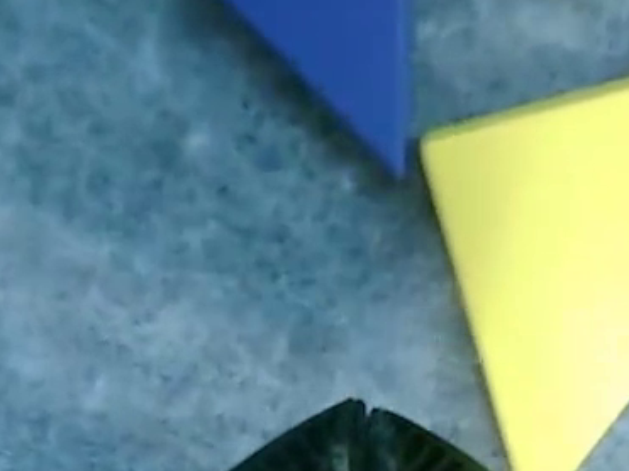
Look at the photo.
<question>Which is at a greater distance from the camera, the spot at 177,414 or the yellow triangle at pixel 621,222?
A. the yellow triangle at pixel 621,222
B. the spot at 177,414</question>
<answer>B.</answer>
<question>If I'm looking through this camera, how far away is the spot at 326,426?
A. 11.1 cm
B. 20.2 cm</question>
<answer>A.</answer>
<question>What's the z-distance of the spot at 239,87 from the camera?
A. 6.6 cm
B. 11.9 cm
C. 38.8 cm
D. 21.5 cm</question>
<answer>B.</answer>
